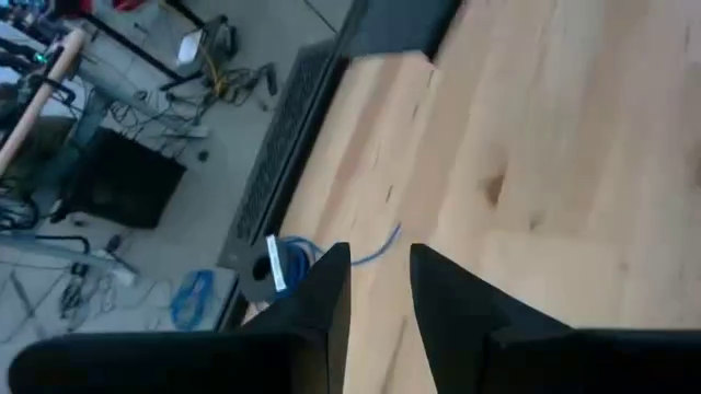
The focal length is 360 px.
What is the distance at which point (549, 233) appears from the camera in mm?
249

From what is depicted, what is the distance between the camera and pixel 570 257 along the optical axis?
0.236 metres

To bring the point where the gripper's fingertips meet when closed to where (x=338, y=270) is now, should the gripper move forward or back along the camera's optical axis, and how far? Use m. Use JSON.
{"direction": "back", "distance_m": 0.026}

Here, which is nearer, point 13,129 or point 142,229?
point 13,129

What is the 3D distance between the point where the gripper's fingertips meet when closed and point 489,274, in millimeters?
179

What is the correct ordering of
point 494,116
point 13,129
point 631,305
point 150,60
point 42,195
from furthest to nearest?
point 150,60, point 42,195, point 13,129, point 494,116, point 631,305

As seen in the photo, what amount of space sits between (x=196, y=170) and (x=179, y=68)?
99.2 centimetres

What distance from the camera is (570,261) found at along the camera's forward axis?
0.235m

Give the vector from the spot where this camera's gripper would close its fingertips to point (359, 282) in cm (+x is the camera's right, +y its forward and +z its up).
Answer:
(-0.4, 21.1, -5.5)

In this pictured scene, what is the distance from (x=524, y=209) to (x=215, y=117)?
7.945ft

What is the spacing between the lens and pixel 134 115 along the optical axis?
239.4cm

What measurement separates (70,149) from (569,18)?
2.618 m

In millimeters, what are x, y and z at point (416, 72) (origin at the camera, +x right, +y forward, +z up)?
(69, 384, 139)

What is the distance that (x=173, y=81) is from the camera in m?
2.651

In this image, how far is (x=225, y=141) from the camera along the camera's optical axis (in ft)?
7.114

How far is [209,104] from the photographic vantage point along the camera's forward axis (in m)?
2.490

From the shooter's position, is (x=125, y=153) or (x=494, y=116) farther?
(x=125, y=153)

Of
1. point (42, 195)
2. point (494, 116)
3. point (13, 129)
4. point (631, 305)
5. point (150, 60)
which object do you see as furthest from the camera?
point (150, 60)

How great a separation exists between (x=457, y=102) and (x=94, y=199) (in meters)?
2.390

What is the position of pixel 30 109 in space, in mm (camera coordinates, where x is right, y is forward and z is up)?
(-1564, 1696, 438)

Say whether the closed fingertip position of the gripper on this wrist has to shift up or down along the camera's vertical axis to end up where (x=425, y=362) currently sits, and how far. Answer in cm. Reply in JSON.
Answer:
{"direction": "down", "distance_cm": 10.1}

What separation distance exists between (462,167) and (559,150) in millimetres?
74

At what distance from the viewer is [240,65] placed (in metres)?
2.469

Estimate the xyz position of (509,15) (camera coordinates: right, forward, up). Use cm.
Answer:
(15.2, 34.2, 18.0)

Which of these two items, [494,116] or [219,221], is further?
[219,221]

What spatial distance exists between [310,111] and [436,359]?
38.9 cm

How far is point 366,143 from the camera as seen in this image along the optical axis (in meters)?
0.385
